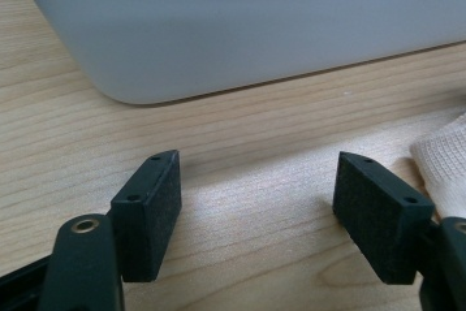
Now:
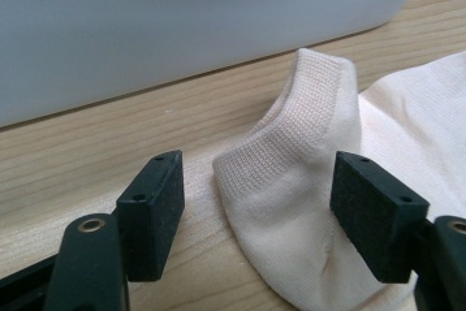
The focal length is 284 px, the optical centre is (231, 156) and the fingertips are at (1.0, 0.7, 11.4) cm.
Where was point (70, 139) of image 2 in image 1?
[261, 111]
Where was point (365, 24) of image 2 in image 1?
out of view
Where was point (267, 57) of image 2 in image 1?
[444, 46]
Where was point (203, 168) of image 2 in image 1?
[392, 151]
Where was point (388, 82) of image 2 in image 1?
out of view
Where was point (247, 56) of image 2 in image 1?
[424, 44]
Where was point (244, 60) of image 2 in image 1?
[419, 48]
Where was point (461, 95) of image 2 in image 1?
out of view
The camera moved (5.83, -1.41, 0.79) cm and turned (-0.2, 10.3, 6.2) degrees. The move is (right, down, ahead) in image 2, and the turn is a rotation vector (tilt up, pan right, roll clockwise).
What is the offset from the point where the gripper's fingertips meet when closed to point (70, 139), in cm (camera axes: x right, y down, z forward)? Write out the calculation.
Same point in image 1: (261, 111)
Lens distortion: small
With the camera's turn undone = (261, 111) rotated by (0.2, -10.3, -6.2) degrees = (205, 110)
Parallax in x = 205 − 70 = 135 px
Pixels from centre = 205 − 231 = -26 px
Depth = (focal length × move right − pixels from centre × move ahead) ÷ parallax = (284 × 5.83 − (-26) × 0.79) ÷ 135 = (1655.72 − (-20.54)) ÷ 135 = 1676.26 ÷ 135 = 12.4 cm
Right of the camera = (x − centre x) × depth ÷ focal length = (70 − 231) × 12.4 ÷ 284 = -7.0 cm
Down from the camera = (y − centre y) × depth ÷ focal length = (139 − 156) × 12.4 ÷ 284 = -0.7 cm
Offset = (right, down, depth) − fingertips = (-7.0, -0.7, 12.4) − (1.0, 0.7, 11.4) = (-8.0, -1.4, 1.0) cm
Is that point where the fingertips would close? no
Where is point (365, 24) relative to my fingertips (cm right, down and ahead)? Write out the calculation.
Same point in image 1: out of view, so can't triangulate
Depth ≈ 17.8 cm
Right of the camera = (x − centre x) × depth ÷ focal length = (365 − 231) × 17.8 ÷ 284 = 8.4 cm
Down from the camera = (y − centre y) × depth ÷ focal length = (24 − 156) × 17.8 ÷ 284 = -8.3 cm
Offset = (right, down, depth) − fingertips = (8.4, -8.3, 17.8) − (1.0, 0.7, 11.4) = (7.4, -9.0, 6.4) cm
Is that point where the fingertips would close? no
